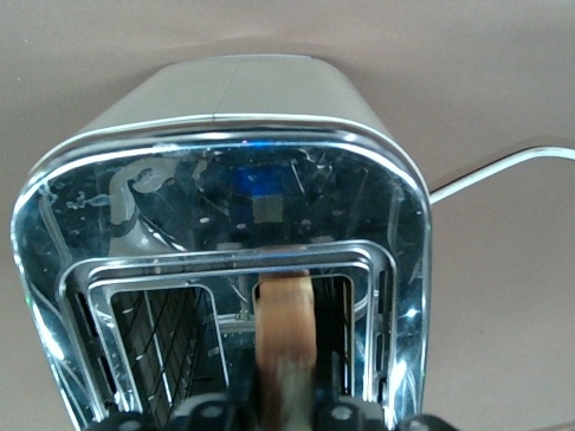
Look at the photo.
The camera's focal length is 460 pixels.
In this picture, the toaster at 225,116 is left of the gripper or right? left
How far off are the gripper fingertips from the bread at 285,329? 2.9 cm
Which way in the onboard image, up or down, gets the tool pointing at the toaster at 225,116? up
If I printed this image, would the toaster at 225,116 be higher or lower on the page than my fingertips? higher
